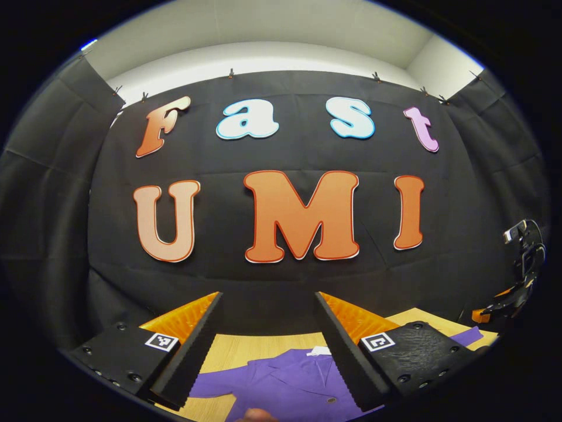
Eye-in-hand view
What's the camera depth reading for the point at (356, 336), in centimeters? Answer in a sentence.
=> Seen from the camera, the point at (356, 336) lies at a depth of 7.5cm.
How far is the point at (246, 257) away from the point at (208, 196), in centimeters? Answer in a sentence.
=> The distance from the point at (246, 257) to the point at (208, 196) is 27.2cm.
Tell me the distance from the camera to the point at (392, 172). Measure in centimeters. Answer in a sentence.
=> From the look of it, the point at (392, 172) is 64.0cm from the camera.
